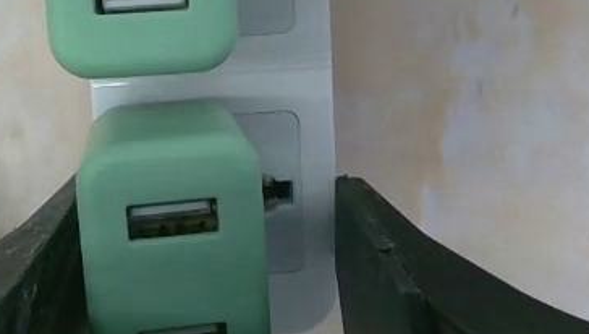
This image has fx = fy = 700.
### Checking: how far is the long white plastic power strip seen at (292,88) from my camera right now?
(1) 6.8 cm
(2) 3.3 cm
(3) 13.9 cm
(3) 13.9 cm

### Compute the depth of point (371,292) in camera coordinates.
(1) 16.7 cm
(2) 8.8 cm
(3) 31.7 cm
(2) 8.8 cm

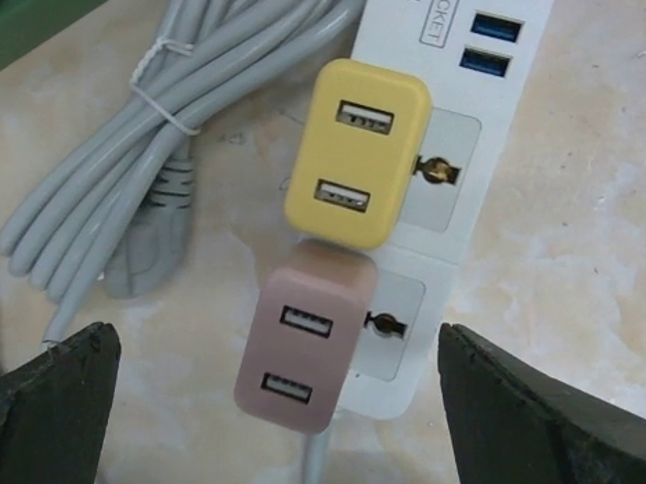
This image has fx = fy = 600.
### Checking: how far is the white plastic power strip seen at (439,17) from my camera right now?
(1) 28.1 cm
(2) 10.2 cm
(3) 16.9 cm
(3) 16.9 cm

### Compute the depth of the mauve square usb plug seen at (303,356) in camera coordinates.
(1) 20.8 cm
(2) 30.1 cm
(3) 14.3 cm
(4) 43.8 cm
(3) 14.3 cm

